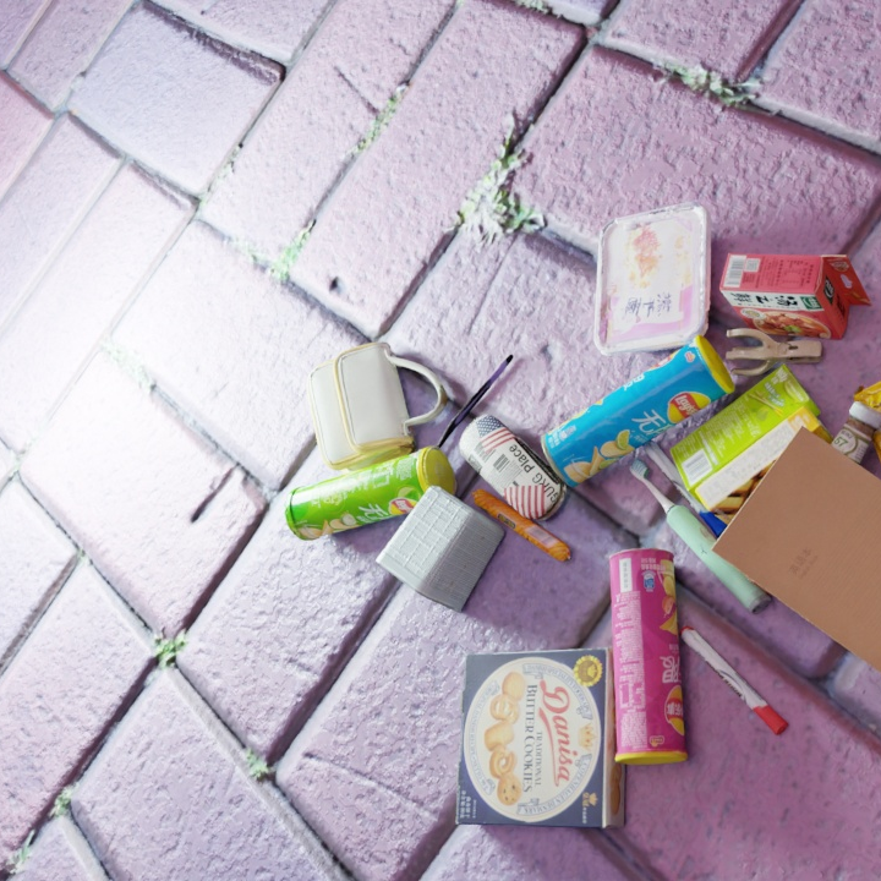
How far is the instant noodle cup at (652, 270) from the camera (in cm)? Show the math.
Edges: (654, 210), (654, 351)
True size parallel to the image plane ≈ 16.2 cm
Size in the image = 351 - 210 = 141 px
Focal length ≈ 1120 px
Distance from the camera = focal length · true size / size in the image = 1120 · 16.2 / 141 = 128.7 cm
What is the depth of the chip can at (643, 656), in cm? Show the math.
Edges: (642, 548), (652, 764)
True size parallel to the image plane ≈ 22.1 cm
Size in the image = √((652 - 642)² + (764 - 548)²) = 216 px
Distance from the camera = focal length · true size / size in the image = 1120 · 22.1 / 216 = 114.6 cm
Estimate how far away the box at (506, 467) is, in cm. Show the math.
Edges: (468, 424), (555, 511)
True size parallel to the image plane ≈ 14.4 cm
Size in the image = √((555 - 468)² + (511 - 424)²) = 123 px
Distance from the camera = focal length · true size / size in the image = 1120 · 14.4 / 123 = 131.1 cm
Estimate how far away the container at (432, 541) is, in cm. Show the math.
Edges: (468, 504), (415, 591)
True size parallel to the image plane ≈ 11.8 cm
Size in the image = √((468 - 415)² + (591 - 504)²) = 102 px
Distance from the camera = focal length · true size / size in the image = 1120 · 11.8 / 102 = 129.6 cm
